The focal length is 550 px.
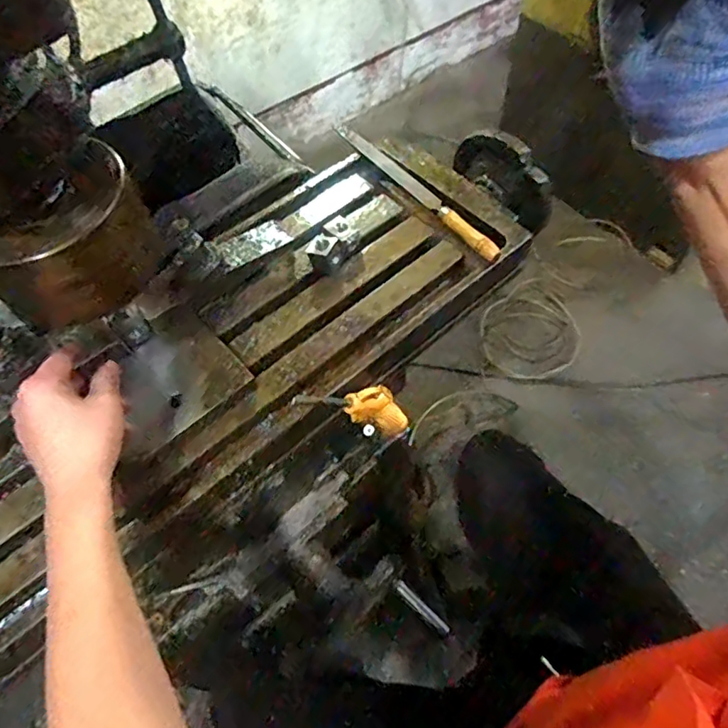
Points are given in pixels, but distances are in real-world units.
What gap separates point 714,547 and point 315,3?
183.7cm

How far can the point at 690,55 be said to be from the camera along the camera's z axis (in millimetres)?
218

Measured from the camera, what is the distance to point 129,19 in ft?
4.512

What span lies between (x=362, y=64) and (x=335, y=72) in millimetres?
114

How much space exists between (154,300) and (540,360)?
3.779ft

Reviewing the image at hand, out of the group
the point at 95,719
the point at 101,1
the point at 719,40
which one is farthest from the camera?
the point at 101,1

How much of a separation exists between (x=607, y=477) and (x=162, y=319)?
1199 millimetres

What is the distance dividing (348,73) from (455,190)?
61.21 inches

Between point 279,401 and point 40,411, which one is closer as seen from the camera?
point 40,411

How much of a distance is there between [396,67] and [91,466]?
206.5cm

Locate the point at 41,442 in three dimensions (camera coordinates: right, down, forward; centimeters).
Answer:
(-21.4, 5.2, 37.5)

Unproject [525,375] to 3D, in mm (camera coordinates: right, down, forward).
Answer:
(431, 30, 1460)

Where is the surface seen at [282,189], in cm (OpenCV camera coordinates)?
(-9.6, -20.8, 65.2)

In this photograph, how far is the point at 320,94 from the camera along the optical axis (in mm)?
1941

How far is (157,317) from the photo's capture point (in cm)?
52.4

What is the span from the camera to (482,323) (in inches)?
57.93

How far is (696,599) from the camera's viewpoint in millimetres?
1197

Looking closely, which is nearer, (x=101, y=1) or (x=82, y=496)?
(x=82, y=496)

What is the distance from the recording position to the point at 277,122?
1878 mm

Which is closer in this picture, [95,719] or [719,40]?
[719,40]

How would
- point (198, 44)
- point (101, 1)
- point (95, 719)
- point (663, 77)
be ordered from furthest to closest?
point (198, 44) > point (101, 1) > point (95, 719) > point (663, 77)

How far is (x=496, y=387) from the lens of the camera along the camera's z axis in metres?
1.458

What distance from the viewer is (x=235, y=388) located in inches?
19.80
